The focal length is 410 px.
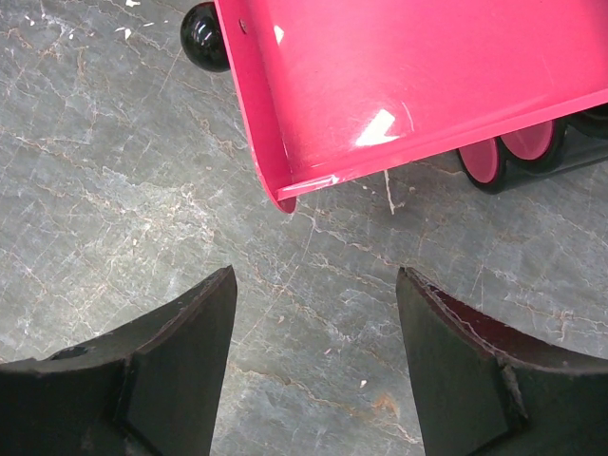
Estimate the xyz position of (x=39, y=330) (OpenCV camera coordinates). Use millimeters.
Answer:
(-186, 72, 294)

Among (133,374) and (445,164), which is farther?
(445,164)

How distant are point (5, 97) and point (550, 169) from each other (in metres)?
0.37

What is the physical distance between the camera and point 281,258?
29.5 centimetres

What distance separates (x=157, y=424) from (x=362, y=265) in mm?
226

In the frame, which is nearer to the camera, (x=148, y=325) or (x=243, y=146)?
(x=148, y=325)

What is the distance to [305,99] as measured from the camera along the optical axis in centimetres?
18.8

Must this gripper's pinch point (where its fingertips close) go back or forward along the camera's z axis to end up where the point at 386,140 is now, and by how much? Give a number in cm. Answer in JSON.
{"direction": "forward", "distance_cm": 3.3}

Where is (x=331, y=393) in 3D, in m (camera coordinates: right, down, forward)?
(0.019, 0.116, 0.285)

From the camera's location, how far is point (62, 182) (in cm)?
30.5

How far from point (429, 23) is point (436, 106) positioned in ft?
0.12

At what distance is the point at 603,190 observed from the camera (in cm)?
29.5

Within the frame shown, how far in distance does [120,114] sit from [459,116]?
0.806 feet

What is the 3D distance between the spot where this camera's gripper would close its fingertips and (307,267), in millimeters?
145

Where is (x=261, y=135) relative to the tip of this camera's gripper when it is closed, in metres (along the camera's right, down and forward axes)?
(-0.022, -0.055, 0.021)

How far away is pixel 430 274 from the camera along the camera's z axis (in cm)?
29.2

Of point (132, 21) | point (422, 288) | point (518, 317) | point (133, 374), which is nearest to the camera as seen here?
point (133, 374)

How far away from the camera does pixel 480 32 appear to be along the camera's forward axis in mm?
172

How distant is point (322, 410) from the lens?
0.931 ft

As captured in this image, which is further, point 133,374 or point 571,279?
point 571,279

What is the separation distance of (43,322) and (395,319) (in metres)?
0.25

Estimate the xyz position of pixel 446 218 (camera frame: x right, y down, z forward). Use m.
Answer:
(0.104, -0.007, 0.295)

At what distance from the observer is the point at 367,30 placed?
0.601ft

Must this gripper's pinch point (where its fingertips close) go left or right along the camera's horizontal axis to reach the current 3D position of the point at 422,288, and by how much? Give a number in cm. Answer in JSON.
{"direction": "right", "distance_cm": 3.0}

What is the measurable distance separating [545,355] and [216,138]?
27.3 cm

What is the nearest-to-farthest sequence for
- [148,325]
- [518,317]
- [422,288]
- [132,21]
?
1. [148,325]
2. [422,288]
3. [518,317]
4. [132,21]

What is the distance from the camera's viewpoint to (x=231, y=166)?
303mm
